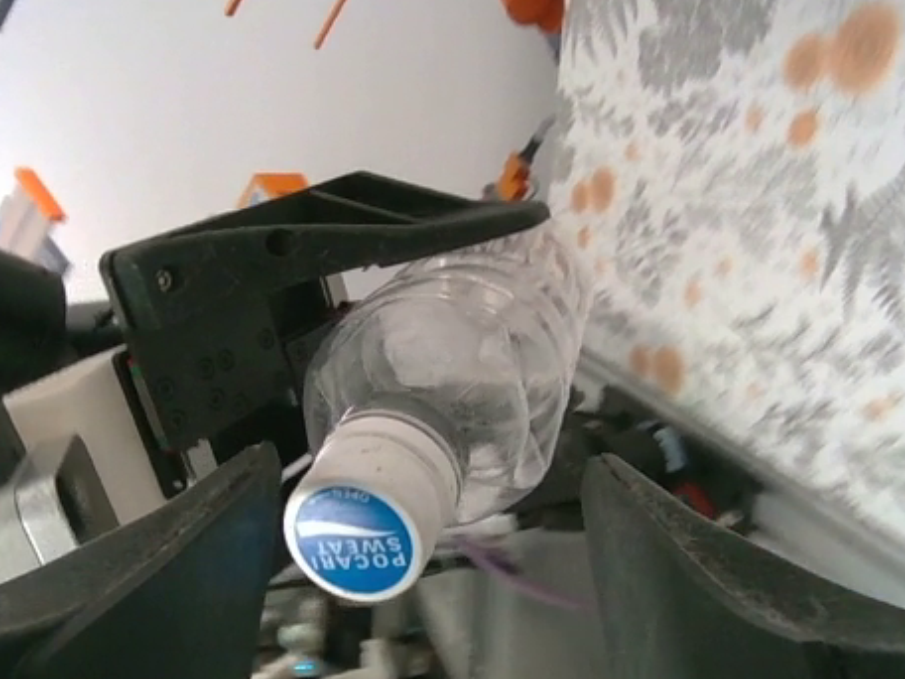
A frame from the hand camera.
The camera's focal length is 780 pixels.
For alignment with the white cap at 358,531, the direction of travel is left.
